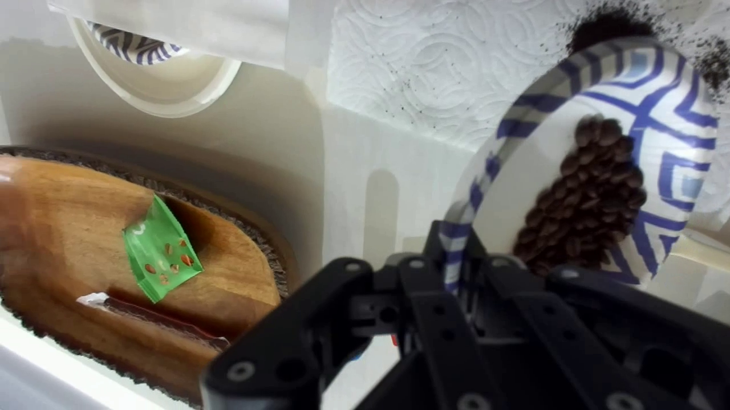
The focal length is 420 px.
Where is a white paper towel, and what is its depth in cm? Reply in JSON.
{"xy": [437, 60], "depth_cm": 29.5}
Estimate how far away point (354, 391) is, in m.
0.431
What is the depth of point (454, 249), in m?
0.141
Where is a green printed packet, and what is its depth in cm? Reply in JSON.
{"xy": [163, 258], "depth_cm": 42.2}
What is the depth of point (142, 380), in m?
0.465
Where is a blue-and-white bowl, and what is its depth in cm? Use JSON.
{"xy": [143, 50], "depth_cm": 35.2}
